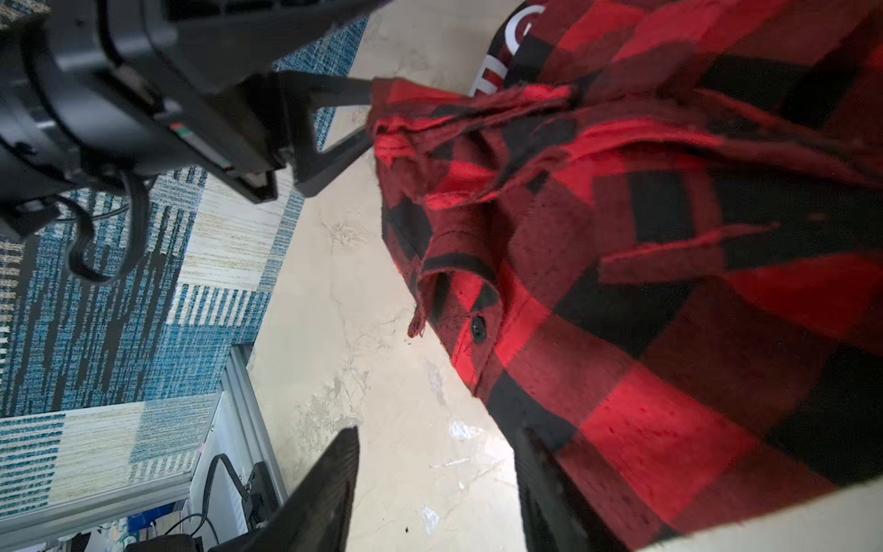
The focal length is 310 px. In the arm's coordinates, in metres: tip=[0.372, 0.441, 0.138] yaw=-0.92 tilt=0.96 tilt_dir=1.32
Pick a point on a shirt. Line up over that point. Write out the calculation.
Shirt: at (731, 334)
Spot straight below the gripper: (532, 414)
Gap right in the image ≈ 0.075 m
Gap up in the image ≈ 0.032 m
Image right, in the arm's axes = (cos(yaw), sin(yaw)) = (cos(-0.92), sin(-0.92)) = (0.606, -0.796)
Image up, in the arm's axes = (-sin(yaw), cos(yaw)) = (0.796, 0.606)
Move = gap right × image right + gap up × image up = 0.075 × (0.606, -0.796) + 0.032 × (0.796, 0.606) = (0.071, -0.040) m
New position = tip + move = (0.372, 0.441) + (0.071, -0.040) = (0.443, 0.401) m
Distance to move = √(0.071² + (-0.040)²) = 0.081 m
Lined up to begin with (within 0.02 m)? 0.081 ≥ 0.02, so no
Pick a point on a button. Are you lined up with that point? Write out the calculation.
Button: at (479, 328)
Spot straight below the gripper: (532, 414)
Gap right in the image ≈ -0.022 m
Gap up in the image ≈ 0.038 m
Image right, in the arm's axes = (cos(yaw), sin(yaw)) = (cos(-0.92), sin(-0.92)) = (0.606, -0.796)
Image up, in the arm's axes = (-sin(yaw), cos(yaw)) = (0.796, 0.606)
Move = gap right × image right + gap up × image up = -0.022 × (0.606, -0.796) + 0.038 × (0.796, 0.606) = (0.017, 0.041) m
New position = tip + move = (0.372, 0.441) + (0.017, 0.041) = (0.389, 0.482) m
Distance to move = √(0.017² + 0.041²) = 0.044 m
Lined up (within 0.02 m)? 0.044 ≥ 0.02, so no
